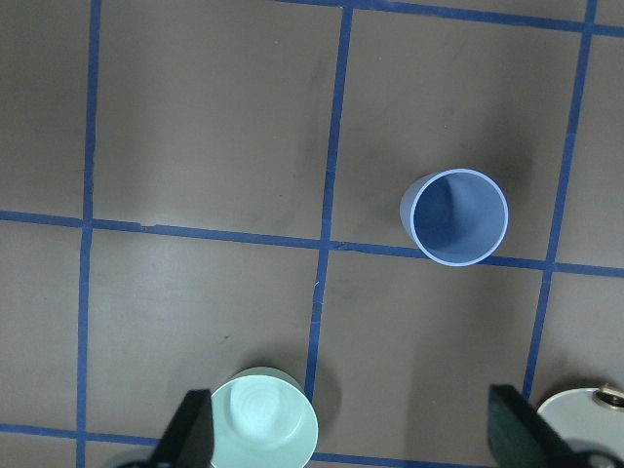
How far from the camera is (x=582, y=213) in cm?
46.3

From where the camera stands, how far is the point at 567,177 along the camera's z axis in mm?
458

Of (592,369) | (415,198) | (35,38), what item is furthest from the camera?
(592,369)

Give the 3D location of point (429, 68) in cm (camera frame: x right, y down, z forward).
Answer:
(11.3, -16.3, 44.1)

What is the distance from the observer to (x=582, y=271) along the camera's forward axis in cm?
47.3

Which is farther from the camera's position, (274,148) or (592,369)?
(592,369)

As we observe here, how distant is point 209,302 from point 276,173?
153 millimetres

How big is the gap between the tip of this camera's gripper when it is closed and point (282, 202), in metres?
0.316

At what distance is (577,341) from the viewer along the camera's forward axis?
0.483m

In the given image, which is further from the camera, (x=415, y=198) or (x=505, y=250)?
(x=505, y=250)

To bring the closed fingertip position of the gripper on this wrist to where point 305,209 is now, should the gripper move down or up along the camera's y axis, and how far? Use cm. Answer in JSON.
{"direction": "up", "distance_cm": 8.5}

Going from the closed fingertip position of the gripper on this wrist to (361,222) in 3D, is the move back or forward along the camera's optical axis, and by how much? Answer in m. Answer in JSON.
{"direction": "forward", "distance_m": 0.303}

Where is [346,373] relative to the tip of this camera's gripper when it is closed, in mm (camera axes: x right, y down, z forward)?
(24, 91, 328)

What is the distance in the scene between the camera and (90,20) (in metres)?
0.434

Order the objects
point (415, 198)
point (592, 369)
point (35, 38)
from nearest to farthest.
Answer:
1. point (415, 198)
2. point (35, 38)
3. point (592, 369)

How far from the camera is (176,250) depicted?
46.7cm

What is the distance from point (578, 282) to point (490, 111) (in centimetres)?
20.2

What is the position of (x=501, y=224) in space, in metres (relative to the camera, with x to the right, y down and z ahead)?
(0.152, -0.009, 0.364)

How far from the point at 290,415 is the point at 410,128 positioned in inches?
12.89

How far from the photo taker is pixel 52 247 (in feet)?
1.529

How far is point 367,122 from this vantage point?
1.472 ft

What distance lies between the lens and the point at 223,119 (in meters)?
0.448

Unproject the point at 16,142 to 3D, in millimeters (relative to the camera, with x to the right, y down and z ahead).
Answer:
(-298, -93, 451)

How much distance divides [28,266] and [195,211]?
185mm

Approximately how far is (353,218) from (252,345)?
172 millimetres

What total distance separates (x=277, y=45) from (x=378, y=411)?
15.58 inches
